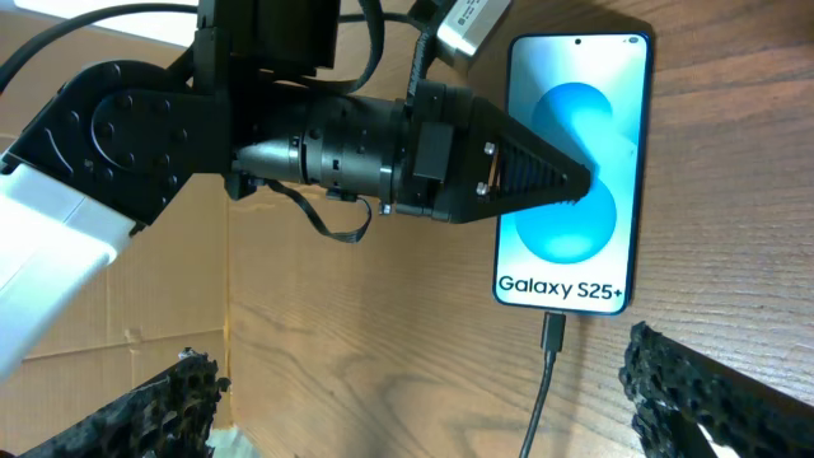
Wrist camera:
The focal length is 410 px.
[request] Tell me the sideways offset of the phone at column 578, row 90 relative to the end effector. No need to be exact. Reply in plain English.
[reply] For the phone at column 578, row 90: 10 centimeters to the right.
[request] Up or down in the image to point at the phone at column 578, row 90? Reply in plain English.
[reply] Looks like up.
[request] How far is the phone at column 578, row 90 beyond where the jaws currently end, along the gripper axis? No need to be exact. Reply in plain English.
[reply] Something like 18 centimeters.
